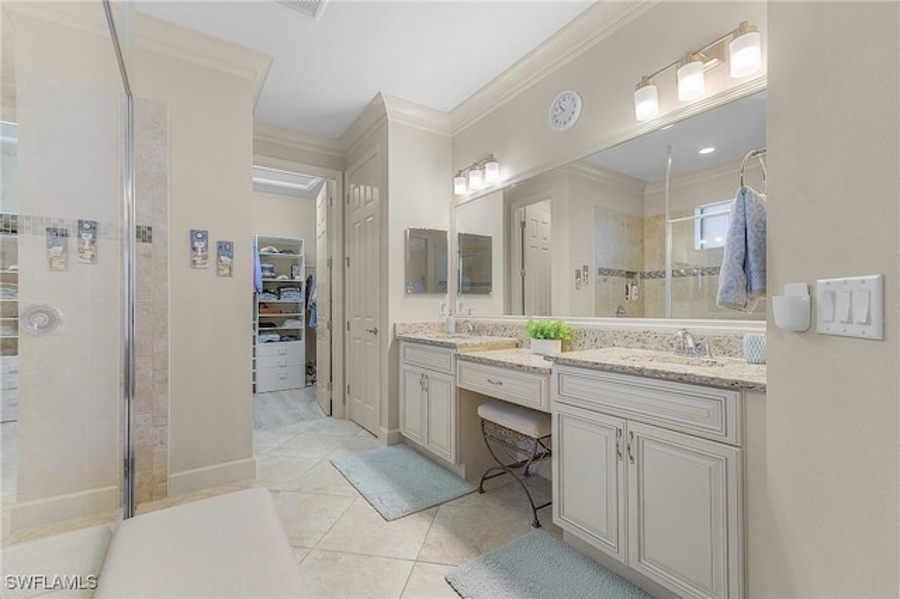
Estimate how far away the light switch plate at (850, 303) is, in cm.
72.7
